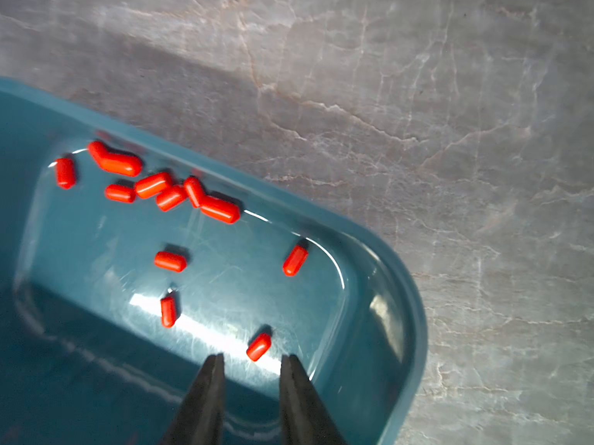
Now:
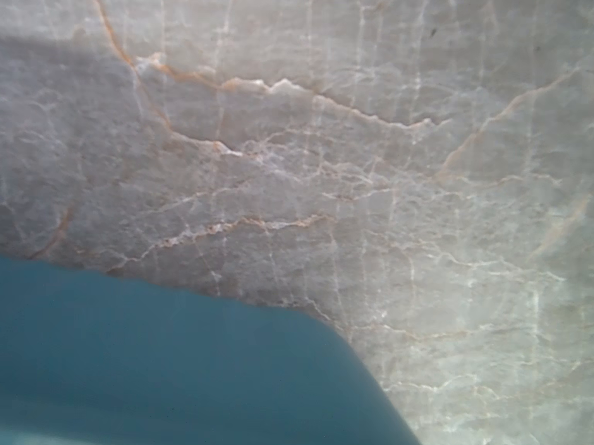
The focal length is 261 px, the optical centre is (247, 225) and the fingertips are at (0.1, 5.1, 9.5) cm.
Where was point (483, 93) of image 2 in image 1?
[448, 128]
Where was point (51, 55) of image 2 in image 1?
[222, 77]
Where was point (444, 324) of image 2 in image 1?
[415, 267]
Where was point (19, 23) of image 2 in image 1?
[211, 61]
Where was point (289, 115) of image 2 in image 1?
[335, 123]
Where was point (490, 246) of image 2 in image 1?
[449, 221]
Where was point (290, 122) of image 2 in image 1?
[335, 127]
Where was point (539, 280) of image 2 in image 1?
[481, 250]
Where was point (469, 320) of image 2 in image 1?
[432, 268]
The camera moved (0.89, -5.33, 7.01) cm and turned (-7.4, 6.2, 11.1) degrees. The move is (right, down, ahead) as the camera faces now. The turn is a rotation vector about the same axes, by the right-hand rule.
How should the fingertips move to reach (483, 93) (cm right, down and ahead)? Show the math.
In image 1: (448, 128)
Lens distortion: small
Without the rotation = (448, 128) rotated by (7.4, -6.2, -11.1) degrees = (393, 61)
Shift in x = 393 − 483 = -90 px
Pixels from centre = 393 − 247 = 146 px
Depth = (focal length × move right − pixels from centre × move ahead) ÷ shift = (261 × 0.89 − 146 × 7.01) ÷ (-90) = (232.29 − 1023.46) ÷ (-90) = -791.17 ÷ (-90) = 8.8 cm
Right of the camera ≈ 7.9 cm
Down from the camera ≈ -4.1 cm
Offset = (right, down, depth) − fingertips = (7.9, -4.1, 8.8) − (0.1, 5.1, 9.5) = (7.8, -9.2, -0.7) cm
Between the fingers? no
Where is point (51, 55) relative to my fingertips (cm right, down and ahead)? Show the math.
In image 1: (222, 77)
Lens distortion: small
Without the rotation = (222, 77) rotated by (7.4, -6.2, -11.1) degrees = (155, 36)
Shift in x = 155 − 51 = 104 px
Pixels from centre = 155 − 247 = -92 px
Depth = (focal length × move right − pixels from centre × move ahead) ÷ shift = (261 × 0.89 − (-92) × 7.01) ÷ 104 = (232.29 − (-644.92)) ÷ 104 = 877.21 ÷ 104 = 8.4 cm
Right of the camera ≈ -6.4 cm
Down from the camera ≈ -5.1 cm
Offset = (right, down, depth) − fingertips = (-6.4, -5.1, 8.4) − (0.1, 5.1, 9.5) = (-6.5, -10.2, -1.1) cm
Between the fingers? no
